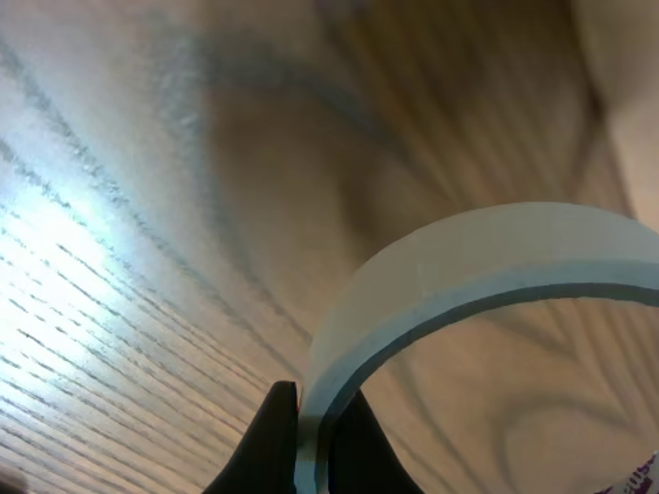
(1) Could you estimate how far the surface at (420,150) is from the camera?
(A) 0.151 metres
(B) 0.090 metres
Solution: A
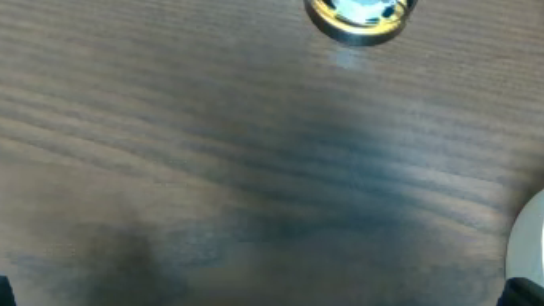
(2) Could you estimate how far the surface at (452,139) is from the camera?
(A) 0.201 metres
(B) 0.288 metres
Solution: A
